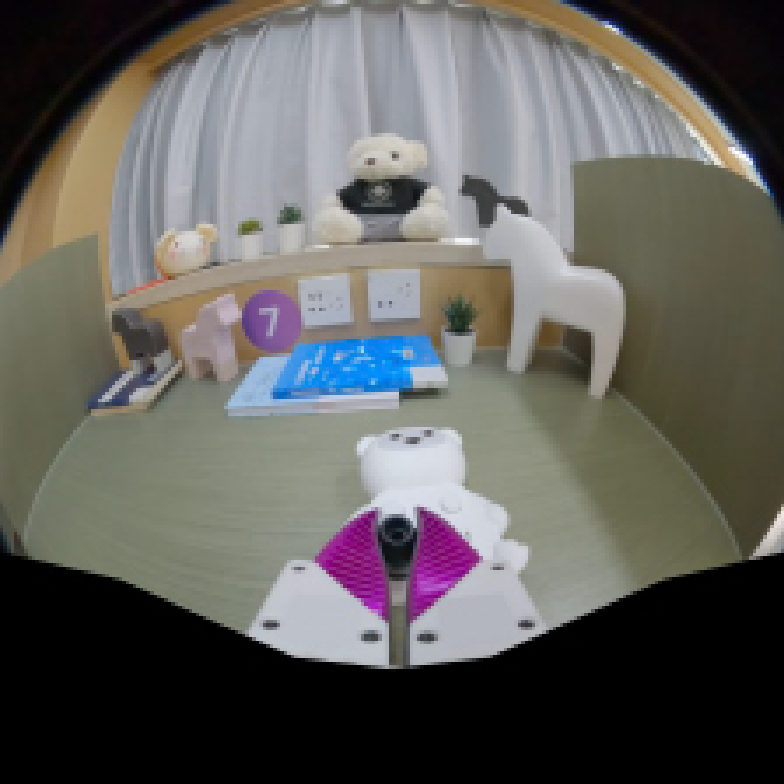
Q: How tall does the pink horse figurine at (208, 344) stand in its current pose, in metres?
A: The pink horse figurine at (208, 344) stands 0.133 meters high.
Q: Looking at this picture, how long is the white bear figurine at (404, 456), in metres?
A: The length of the white bear figurine at (404, 456) is about 0.080 meters.
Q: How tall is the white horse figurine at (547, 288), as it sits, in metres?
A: As it sits, the white horse figurine at (547, 288) is 0.232 meters tall.
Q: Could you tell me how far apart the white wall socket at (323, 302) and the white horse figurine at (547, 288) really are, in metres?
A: A string stretched from the white wall socket at (323, 302) to the white horse figurine at (547, 288) would measure 0.355 meters.
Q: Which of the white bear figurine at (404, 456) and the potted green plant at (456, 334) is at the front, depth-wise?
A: Of the white bear figurine at (404, 456) and the potted green plant at (456, 334), nearest the camera position is the white bear figurine.
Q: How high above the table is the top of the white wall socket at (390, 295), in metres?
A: Measured up from the table, the highest point of the white wall socket at (390, 295) is at 0.143 meters.
